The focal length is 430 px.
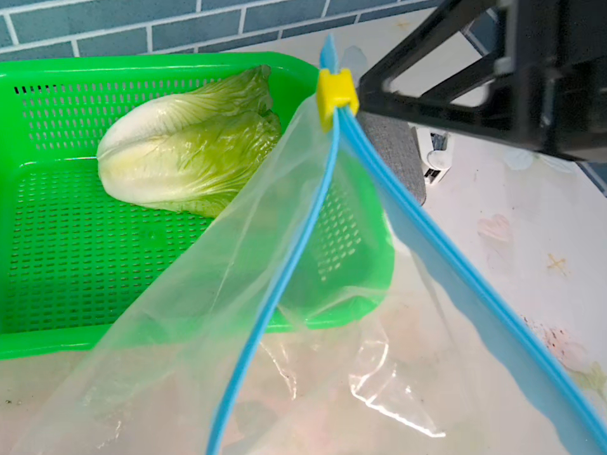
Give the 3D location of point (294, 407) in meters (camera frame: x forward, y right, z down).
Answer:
(0.366, -0.011, 0.145)

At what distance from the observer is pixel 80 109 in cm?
38.7

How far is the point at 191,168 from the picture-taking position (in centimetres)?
36.1

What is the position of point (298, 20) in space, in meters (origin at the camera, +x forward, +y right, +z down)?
(0.609, -0.015, -0.262)

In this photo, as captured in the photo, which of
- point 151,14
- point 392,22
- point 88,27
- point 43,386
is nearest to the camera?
point 43,386

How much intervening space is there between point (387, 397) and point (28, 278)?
34.0 centimetres

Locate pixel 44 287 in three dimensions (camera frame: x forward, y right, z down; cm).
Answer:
(34.8, -23.9, 5.2)

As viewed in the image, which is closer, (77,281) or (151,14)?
(77,281)

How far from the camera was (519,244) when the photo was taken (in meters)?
0.523

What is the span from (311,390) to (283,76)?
27.2cm

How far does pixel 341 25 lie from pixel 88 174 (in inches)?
16.70

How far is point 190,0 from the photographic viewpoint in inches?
19.62

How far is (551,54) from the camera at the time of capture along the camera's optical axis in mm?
157

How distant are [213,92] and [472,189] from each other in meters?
0.318

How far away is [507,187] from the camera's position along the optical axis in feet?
1.835

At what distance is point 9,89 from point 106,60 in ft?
0.303

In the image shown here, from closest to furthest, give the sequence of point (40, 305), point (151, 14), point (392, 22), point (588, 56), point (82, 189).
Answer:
point (588, 56)
point (40, 305)
point (82, 189)
point (151, 14)
point (392, 22)

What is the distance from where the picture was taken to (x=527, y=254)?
519mm

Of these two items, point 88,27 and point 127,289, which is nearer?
point 127,289

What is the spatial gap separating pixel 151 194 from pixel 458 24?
0.906 feet

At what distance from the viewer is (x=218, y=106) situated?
0.377 meters

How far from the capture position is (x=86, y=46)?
1.528 feet

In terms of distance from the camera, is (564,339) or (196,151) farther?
(564,339)
